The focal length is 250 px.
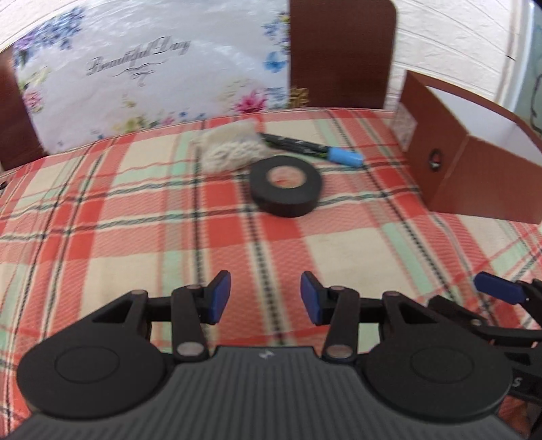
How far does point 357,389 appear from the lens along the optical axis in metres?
0.04

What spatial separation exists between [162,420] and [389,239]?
223 millimetres

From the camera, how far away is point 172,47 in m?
0.29

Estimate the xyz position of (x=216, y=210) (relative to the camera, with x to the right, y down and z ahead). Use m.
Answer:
(-0.045, -0.007, 0.233)

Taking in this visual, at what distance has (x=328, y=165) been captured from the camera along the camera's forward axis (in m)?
0.29

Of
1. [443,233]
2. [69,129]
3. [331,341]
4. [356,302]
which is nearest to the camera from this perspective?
[331,341]

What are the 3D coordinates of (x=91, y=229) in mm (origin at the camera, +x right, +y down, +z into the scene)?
(-177, 12, 215)

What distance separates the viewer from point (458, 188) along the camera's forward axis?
8.12 inches

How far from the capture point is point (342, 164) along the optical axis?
0.29 m

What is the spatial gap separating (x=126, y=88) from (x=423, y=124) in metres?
0.42

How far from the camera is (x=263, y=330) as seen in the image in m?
0.16

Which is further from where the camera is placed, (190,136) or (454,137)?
(190,136)

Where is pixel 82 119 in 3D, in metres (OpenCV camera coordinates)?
(-0.312, -0.168, 0.327)

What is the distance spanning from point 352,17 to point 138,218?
43.0 centimetres

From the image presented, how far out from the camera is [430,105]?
0.22 m

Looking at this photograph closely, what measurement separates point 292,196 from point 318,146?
9.8 centimetres

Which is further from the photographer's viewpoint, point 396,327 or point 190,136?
point 190,136

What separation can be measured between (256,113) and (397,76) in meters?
0.31

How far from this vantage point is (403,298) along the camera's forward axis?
0.281 ft

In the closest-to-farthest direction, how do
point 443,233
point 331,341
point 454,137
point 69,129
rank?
point 331,341 → point 454,137 → point 443,233 → point 69,129

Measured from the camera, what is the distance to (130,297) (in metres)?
0.09

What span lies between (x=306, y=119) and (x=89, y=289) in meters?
0.35

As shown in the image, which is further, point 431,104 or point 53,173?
point 53,173
